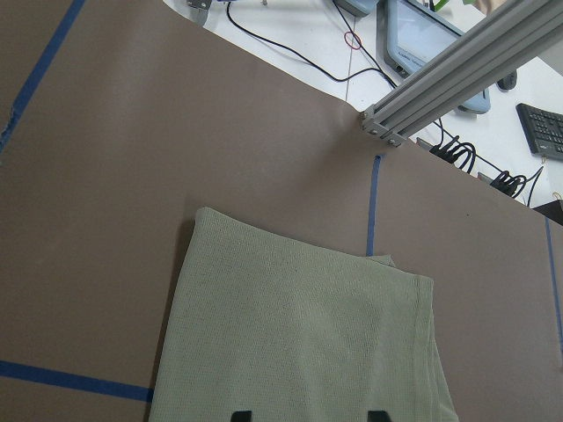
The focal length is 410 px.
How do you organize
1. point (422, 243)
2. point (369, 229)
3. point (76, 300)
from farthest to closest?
point (422, 243), point (369, 229), point (76, 300)

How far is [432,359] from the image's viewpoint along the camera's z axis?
1.629 ft

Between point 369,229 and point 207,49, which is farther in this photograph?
point 369,229

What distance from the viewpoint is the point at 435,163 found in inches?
24.82

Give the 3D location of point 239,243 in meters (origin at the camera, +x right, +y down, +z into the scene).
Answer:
(-0.043, 0.030, 0.418)

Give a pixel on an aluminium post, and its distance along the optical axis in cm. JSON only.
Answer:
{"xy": [457, 74], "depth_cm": 45.7}

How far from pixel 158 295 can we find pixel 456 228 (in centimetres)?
44.2

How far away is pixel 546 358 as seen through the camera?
613mm

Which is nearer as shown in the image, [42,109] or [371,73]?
[42,109]

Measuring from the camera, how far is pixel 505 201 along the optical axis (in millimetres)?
695

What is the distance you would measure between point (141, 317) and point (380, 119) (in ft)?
1.257

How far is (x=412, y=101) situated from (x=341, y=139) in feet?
0.323

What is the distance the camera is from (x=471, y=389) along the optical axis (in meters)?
0.514

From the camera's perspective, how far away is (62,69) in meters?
0.387

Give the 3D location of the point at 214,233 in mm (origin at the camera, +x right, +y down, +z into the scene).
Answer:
(-67, 20, 407)

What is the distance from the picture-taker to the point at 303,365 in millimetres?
408

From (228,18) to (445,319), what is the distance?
55.6 cm

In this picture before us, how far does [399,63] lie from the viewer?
817 millimetres
